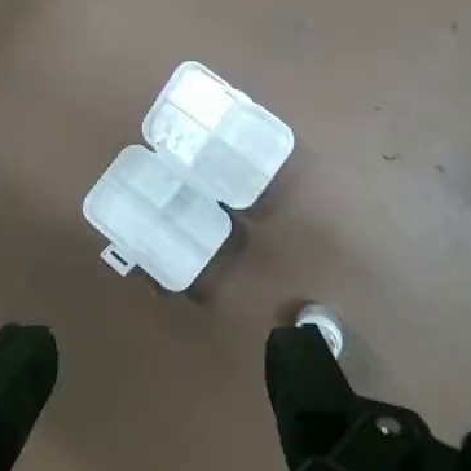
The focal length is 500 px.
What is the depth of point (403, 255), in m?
0.364
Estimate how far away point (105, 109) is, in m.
0.426
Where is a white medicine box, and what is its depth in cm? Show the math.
Pixel: (220, 146)
Edges: (119, 272), (245, 95)
Span in the image = sqrt((245 - 119)^2 + (272 - 95)^2) = 217 px
True span ≈ 16.4 cm
Depth = focal length * true span / span in the image = 500 * 16.4 / 217 = 37.8 cm
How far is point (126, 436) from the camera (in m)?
0.415
